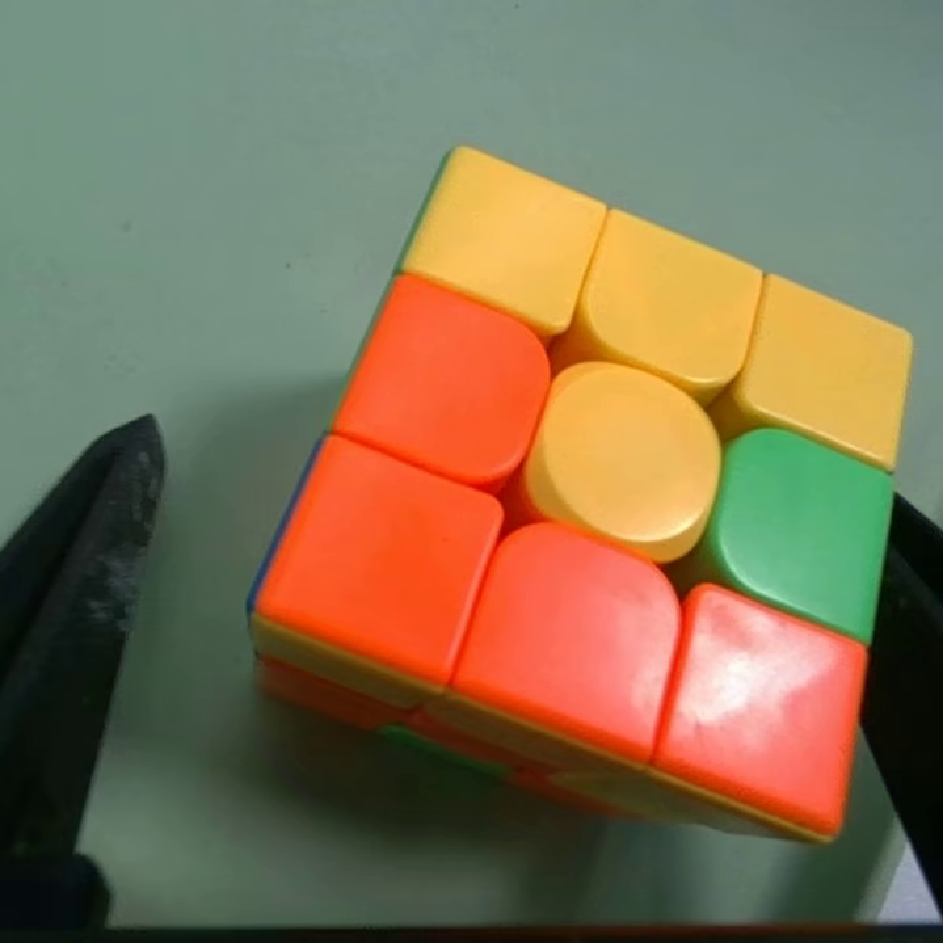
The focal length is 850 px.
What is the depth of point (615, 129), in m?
0.167
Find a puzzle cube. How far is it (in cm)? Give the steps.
Pixel: (569, 581)
Opposite edges: (338, 408), (874, 617)
Apparent size = sqrt((874 - 338)^2 + (617 - 408)^2) = 575 px
Actual size ≈ 5.4 cm
Distance = focal length * actual size / apparent size = 850 * 5.4 / 575 = 8.0 cm
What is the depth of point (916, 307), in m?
0.163
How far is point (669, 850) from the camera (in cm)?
12.2
